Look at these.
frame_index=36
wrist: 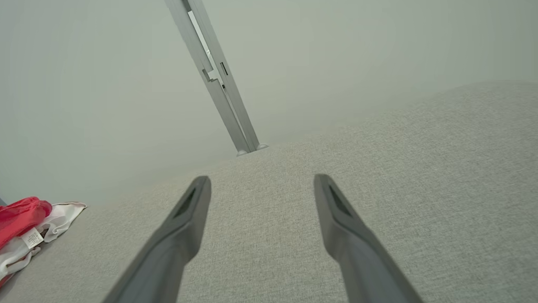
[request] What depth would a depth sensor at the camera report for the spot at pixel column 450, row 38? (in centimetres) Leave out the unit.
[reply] 66
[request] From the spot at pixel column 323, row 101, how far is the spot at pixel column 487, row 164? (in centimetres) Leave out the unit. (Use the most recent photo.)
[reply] 49
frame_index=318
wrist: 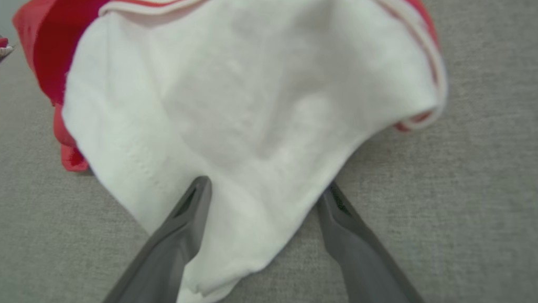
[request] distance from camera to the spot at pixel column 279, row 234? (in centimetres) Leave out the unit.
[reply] 9
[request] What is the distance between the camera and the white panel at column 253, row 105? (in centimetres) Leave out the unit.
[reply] 9
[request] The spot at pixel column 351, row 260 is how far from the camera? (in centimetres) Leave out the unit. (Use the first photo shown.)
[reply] 7
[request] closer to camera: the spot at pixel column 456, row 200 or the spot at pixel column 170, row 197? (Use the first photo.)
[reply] spot at pixel column 456, row 200
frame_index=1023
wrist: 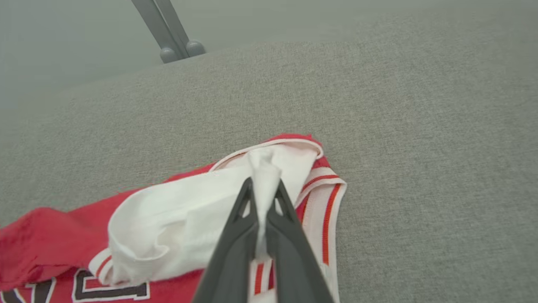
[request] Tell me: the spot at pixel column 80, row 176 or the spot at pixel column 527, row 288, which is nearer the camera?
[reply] spot at pixel column 527, row 288
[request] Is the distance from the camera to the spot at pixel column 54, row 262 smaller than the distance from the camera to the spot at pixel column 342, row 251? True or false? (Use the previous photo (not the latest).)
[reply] false
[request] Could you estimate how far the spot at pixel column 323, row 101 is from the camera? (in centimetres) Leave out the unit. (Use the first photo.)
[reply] 74
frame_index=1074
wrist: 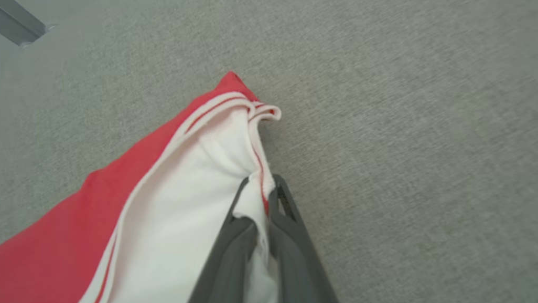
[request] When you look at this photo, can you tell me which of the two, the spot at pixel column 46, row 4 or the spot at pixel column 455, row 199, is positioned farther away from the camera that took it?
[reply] spot at pixel column 46, row 4
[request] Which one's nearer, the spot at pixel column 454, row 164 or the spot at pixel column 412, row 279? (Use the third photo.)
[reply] spot at pixel column 412, row 279
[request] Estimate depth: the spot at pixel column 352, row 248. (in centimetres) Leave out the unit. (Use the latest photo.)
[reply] 12
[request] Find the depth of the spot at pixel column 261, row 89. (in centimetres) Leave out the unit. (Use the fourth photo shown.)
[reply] 16
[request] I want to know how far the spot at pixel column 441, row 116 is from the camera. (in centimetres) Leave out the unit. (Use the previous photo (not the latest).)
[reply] 21
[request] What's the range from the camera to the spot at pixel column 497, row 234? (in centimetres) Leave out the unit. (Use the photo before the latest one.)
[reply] 16
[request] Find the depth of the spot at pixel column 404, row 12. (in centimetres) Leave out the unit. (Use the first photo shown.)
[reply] 64
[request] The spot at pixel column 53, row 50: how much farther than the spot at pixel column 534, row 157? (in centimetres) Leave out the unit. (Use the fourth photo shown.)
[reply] 9
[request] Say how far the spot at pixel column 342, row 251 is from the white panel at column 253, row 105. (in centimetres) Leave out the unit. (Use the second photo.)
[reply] 6
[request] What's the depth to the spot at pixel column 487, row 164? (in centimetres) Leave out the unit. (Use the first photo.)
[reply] 27
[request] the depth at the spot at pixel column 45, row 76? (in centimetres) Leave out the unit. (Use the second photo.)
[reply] 11
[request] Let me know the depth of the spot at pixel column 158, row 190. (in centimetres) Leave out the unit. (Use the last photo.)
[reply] 13
